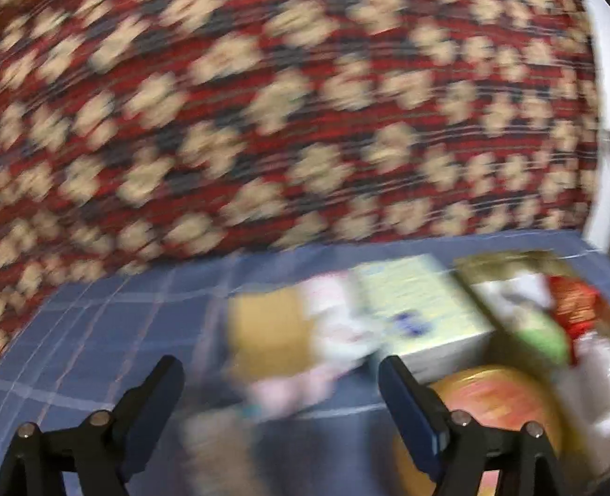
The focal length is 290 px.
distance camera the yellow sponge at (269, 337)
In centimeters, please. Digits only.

17.9

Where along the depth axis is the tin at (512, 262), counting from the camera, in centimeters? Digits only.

31.1

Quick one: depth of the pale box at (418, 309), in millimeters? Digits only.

218

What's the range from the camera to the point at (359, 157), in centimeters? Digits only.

38.4

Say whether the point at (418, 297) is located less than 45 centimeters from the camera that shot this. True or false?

True

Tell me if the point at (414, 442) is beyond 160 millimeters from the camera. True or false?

False

